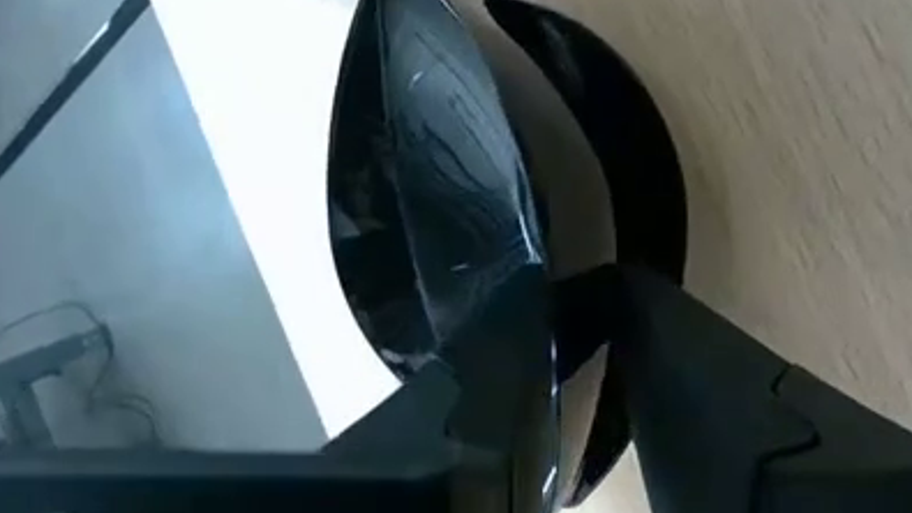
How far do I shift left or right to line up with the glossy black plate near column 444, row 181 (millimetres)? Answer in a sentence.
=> I need to move sideways to line up with the glossy black plate near column 444, row 181, and the move is 23 millimetres left.
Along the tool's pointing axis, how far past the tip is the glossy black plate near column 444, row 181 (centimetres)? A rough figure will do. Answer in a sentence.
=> The approach depth from the fingertips to the glossy black plate near column 444, row 181 is about 1 centimetre.
